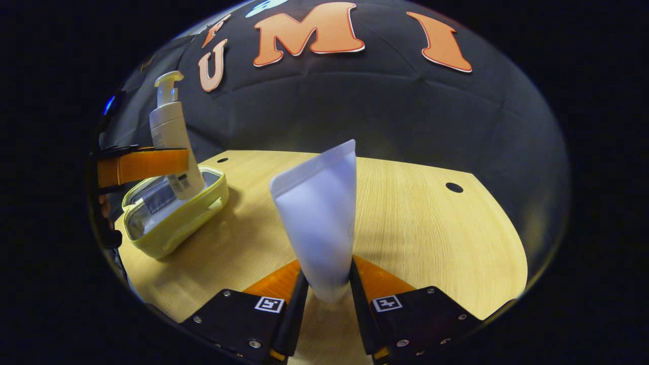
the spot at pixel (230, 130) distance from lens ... 22.2 inches.
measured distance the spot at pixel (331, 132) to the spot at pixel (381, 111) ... 6.6 inches.
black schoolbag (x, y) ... Not found.
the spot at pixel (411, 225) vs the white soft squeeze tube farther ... The spot at pixel (411, 225).
